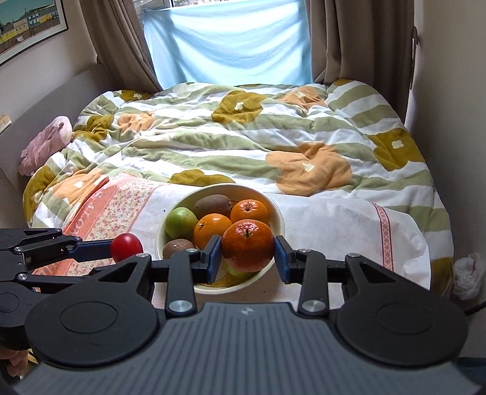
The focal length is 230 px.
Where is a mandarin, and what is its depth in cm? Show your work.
Pixel: (248, 209)
Edges: (231, 210), (267, 212)
Size in pixels = √((267 − 231)² + (212 − 210)²) = 36 px
Real size ≈ 5.3 cm
Distance from the camera = focal length × real size / size in pixels = 230 × 5.3 / 36 = 33.9 cm
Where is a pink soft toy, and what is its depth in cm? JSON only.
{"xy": [54, 137], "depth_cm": 84.1}
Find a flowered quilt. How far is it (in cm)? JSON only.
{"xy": [336, 140], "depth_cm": 73.7}
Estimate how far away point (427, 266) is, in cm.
22.5
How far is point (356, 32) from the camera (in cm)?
81.1
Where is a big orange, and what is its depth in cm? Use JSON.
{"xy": [211, 224], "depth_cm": 30.4}
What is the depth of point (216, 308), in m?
0.056
